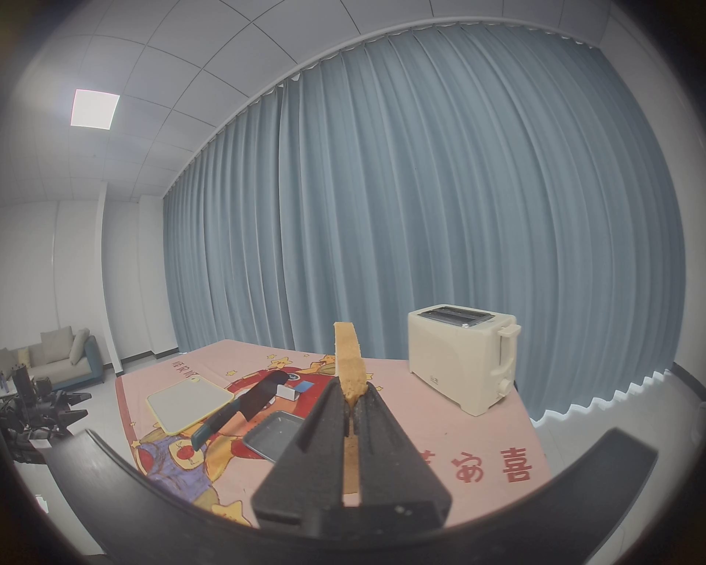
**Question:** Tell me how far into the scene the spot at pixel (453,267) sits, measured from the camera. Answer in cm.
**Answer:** 87.4 cm

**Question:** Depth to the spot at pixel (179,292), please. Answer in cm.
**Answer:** 221.6 cm

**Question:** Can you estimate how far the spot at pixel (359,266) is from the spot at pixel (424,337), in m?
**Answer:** 0.745 m

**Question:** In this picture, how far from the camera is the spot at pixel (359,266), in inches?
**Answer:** 42.9 in

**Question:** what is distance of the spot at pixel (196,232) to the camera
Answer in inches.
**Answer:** 71.9 in

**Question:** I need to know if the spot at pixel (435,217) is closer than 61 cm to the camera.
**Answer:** no

